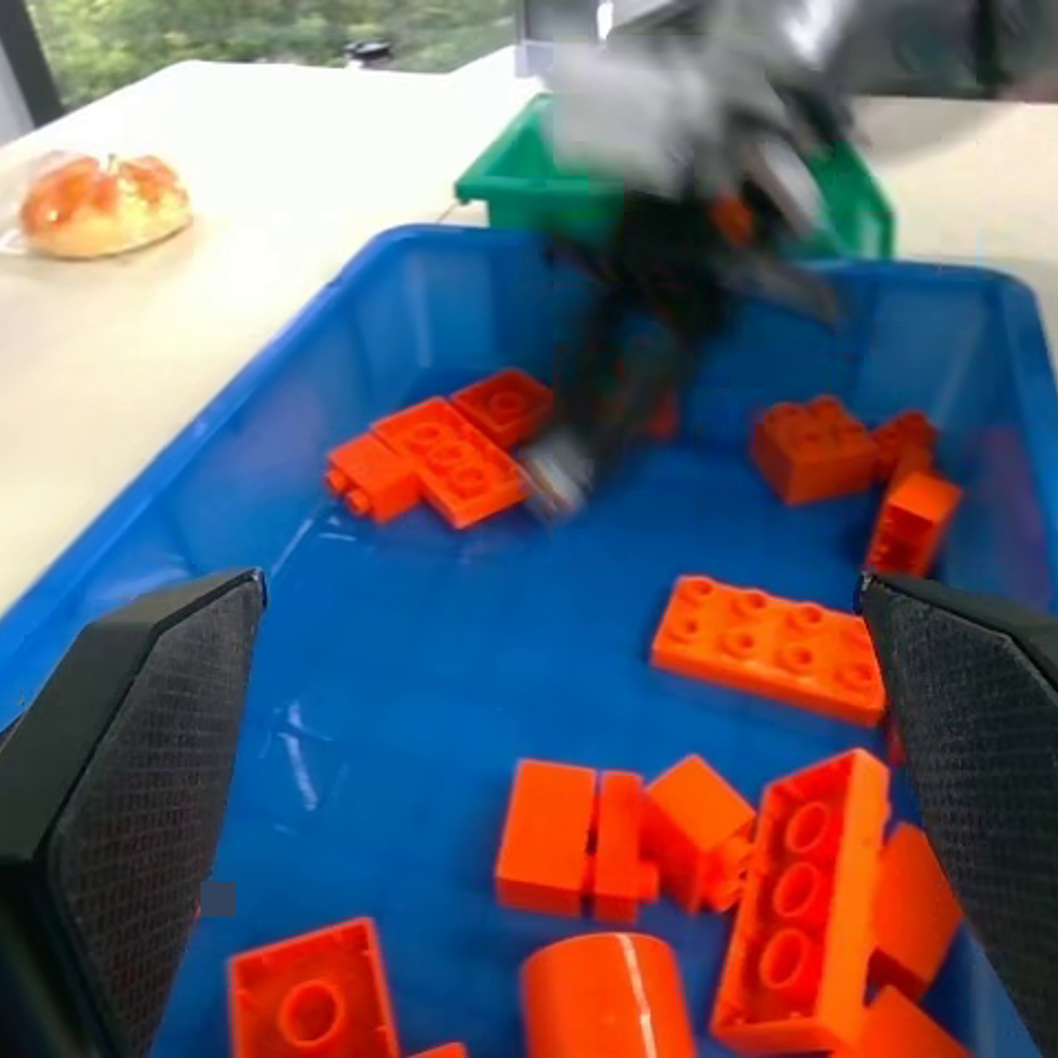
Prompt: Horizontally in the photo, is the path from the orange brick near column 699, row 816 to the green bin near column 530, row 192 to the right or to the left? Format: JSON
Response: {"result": "left"}

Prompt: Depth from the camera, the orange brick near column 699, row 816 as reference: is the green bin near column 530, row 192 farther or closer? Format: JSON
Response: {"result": "farther"}

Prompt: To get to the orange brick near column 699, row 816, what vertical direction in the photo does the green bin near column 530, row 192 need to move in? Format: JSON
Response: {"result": "down"}

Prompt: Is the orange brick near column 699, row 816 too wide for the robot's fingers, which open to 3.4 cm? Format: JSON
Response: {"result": false}

